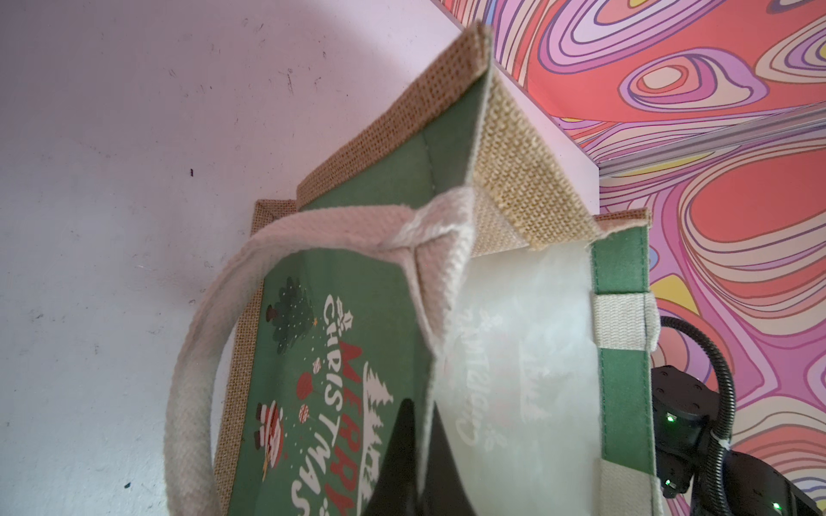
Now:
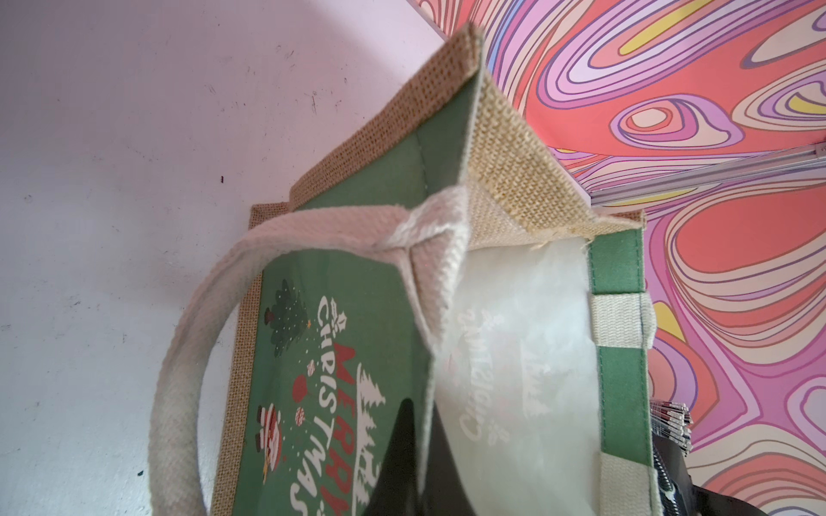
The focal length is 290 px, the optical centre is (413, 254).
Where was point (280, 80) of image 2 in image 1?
[250, 58]
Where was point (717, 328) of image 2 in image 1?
[733, 299]
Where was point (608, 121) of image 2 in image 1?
[617, 84]
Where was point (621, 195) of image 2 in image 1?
[631, 164]
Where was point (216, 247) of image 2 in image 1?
[190, 246]
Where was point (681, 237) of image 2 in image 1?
[695, 206]
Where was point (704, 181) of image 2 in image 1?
[721, 144]
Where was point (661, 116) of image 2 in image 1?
[676, 75]
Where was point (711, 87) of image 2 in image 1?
[733, 38]
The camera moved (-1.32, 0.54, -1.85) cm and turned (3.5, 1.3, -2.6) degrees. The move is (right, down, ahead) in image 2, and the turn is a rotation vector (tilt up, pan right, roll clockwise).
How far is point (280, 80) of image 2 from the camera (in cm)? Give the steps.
Match in image 1: (250, 58)
Lens distortion: small, but non-square pixels can throw off triangulation
Estimated depth: about 27.3 cm
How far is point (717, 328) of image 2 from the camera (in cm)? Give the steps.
Match in image 1: (733, 299)
Lens distortion: small
Corrected for the turn = (733, 299) rotated by (-3.5, -1.3, 2.6) degrees = (720, 330)
Disparity in x = 720 - 717 = 3 px, too small to triangulate
Estimated depth: about 63.2 cm
